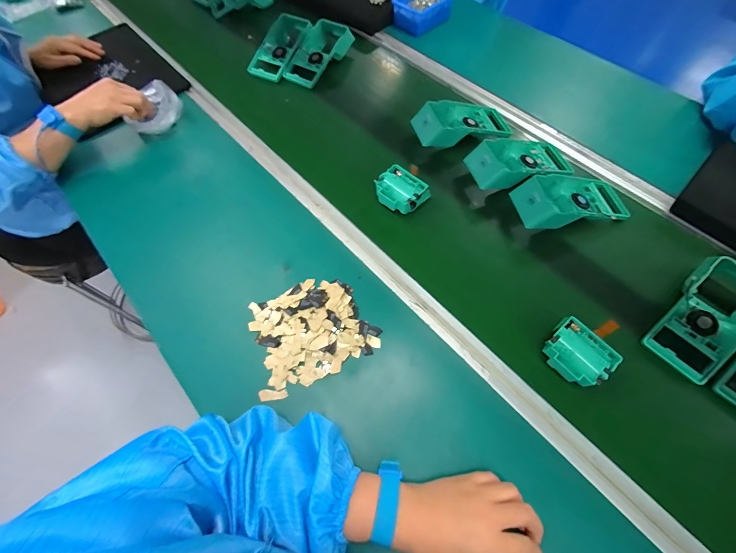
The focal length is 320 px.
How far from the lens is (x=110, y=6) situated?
921 mm

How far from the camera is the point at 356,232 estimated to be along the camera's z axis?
53.3 cm

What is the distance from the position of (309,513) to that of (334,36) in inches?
35.86

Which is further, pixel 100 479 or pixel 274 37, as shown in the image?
pixel 274 37

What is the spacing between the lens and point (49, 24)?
858 mm

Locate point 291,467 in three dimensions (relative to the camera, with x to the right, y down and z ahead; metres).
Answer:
(-0.075, 0.186, 0.311)

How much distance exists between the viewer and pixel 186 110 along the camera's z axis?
638mm

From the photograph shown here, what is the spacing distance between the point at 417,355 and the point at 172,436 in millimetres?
493

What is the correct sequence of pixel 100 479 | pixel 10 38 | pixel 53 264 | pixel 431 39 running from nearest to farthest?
pixel 100 479
pixel 10 38
pixel 53 264
pixel 431 39

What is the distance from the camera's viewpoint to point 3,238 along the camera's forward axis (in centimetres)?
71.3

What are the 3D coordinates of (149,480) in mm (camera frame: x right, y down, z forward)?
(-177, 166, 259)

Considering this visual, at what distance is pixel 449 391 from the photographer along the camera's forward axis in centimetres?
65.8

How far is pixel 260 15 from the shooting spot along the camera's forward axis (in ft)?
2.91

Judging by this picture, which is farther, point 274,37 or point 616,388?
point 274,37

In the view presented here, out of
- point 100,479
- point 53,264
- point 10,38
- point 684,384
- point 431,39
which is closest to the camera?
point 100,479

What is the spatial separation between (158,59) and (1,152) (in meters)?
0.37

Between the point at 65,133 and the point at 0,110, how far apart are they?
13.0 centimetres

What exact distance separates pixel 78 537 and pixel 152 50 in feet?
2.94

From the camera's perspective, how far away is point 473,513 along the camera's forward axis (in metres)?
0.32

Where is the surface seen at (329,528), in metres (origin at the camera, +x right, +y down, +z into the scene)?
(-0.036, 0.237, 0.299)

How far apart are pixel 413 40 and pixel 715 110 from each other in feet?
2.73

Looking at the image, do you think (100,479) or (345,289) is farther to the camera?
(345,289)

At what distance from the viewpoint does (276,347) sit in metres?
0.44
